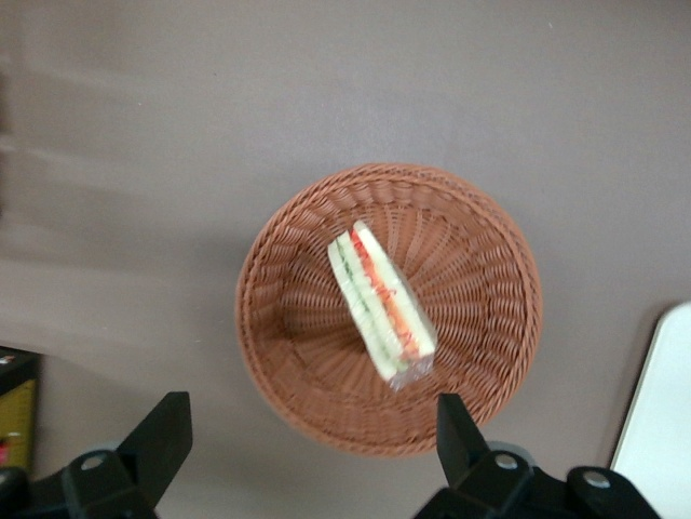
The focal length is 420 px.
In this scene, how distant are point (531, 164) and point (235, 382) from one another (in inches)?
15.57

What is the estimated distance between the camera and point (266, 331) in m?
0.427

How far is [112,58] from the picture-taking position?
1.354ft

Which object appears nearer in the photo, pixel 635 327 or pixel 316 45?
pixel 316 45

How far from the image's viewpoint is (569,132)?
422mm

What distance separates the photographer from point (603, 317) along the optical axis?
45.6cm

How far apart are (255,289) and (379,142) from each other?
0.192 meters

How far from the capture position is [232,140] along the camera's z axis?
42.5 cm

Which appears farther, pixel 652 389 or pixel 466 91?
pixel 652 389

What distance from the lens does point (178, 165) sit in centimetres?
43.0

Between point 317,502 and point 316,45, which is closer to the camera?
point 316,45

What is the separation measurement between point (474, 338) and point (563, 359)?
0.111 metres

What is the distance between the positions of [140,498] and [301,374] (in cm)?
37.0

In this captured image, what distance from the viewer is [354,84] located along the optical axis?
415 mm

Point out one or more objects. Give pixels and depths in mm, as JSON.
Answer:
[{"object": "sandwich", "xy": [379, 304], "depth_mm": 356}, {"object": "basket", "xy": [293, 357], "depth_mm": 449}, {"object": "tray", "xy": [664, 412], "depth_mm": 473}]

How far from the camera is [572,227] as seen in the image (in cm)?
43.9

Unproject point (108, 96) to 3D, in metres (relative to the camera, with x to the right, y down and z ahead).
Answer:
(-0.242, -0.169, 0.419)

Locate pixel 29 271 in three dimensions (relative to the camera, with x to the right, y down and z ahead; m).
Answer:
(-0.346, 0.007, 0.451)
